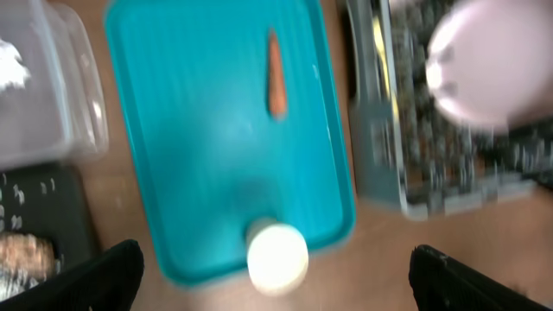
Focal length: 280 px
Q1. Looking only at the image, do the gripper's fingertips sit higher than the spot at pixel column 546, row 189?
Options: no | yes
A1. no

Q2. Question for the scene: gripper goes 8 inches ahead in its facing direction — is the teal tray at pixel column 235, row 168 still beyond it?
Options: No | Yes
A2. Yes

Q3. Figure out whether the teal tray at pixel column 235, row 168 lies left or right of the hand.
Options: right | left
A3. left

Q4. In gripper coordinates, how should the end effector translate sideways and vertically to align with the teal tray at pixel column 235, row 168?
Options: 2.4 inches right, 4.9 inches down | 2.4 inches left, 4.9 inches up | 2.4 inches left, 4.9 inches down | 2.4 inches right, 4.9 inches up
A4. 2.4 inches left, 4.9 inches down

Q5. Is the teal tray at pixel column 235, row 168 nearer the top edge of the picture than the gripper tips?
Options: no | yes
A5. yes

